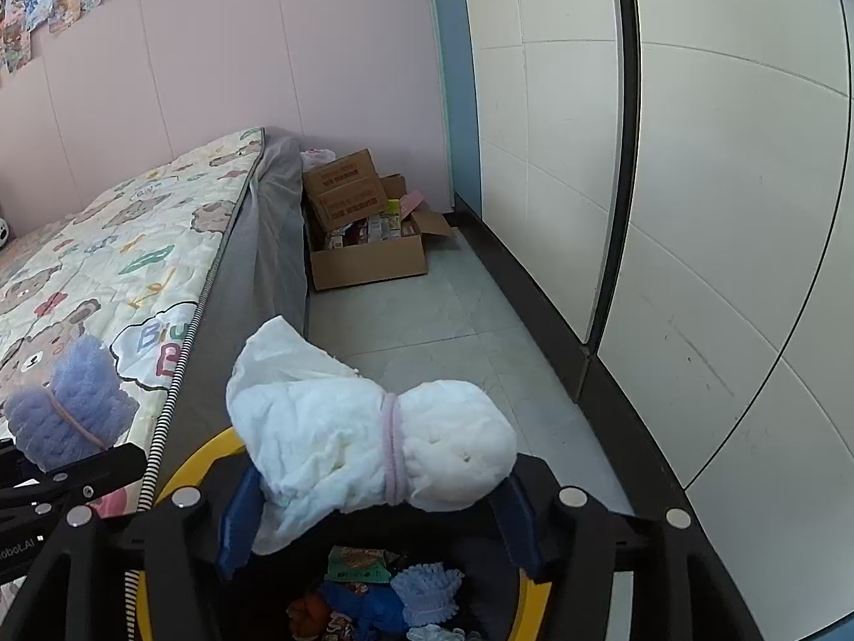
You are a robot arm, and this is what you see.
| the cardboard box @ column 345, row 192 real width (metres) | 0.27 |
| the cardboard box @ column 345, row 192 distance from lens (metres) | 1.39 |
